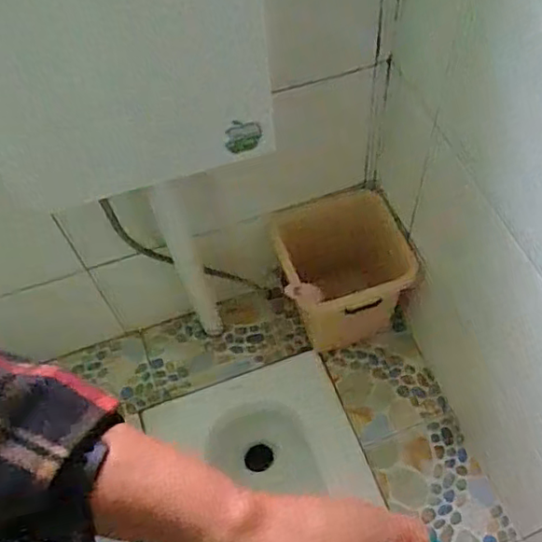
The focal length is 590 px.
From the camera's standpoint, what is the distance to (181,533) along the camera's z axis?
0.295 metres

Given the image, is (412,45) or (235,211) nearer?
(412,45)

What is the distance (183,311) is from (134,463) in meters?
1.126

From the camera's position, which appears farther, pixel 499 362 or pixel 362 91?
pixel 499 362

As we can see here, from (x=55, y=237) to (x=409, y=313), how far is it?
791mm

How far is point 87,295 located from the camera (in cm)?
136.1

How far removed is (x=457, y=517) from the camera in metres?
1.162

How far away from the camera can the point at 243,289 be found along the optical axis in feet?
4.622

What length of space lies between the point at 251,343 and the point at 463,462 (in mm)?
561

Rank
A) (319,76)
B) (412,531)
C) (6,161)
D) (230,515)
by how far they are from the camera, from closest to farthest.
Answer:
(230,515), (412,531), (6,161), (319,76)

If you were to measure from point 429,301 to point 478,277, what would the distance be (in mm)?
127

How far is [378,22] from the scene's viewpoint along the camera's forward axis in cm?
102.4

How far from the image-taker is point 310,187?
1.232 metres

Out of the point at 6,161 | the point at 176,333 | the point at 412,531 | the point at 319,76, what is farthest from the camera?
the point at 176,333

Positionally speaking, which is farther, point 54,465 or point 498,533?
point 498,533

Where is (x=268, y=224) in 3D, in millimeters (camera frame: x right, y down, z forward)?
(-4, -98, 1287)

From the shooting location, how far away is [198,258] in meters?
1.330

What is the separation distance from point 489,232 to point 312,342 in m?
0.476

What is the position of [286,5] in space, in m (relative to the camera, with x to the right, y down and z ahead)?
(0.028, -0.413, 0.967)

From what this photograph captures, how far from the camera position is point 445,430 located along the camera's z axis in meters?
1.285

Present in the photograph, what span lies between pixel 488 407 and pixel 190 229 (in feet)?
2.558

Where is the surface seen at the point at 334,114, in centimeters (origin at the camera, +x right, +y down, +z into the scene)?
(12.0, -29.0, 112.4)

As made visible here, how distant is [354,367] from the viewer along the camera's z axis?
53.90 inches
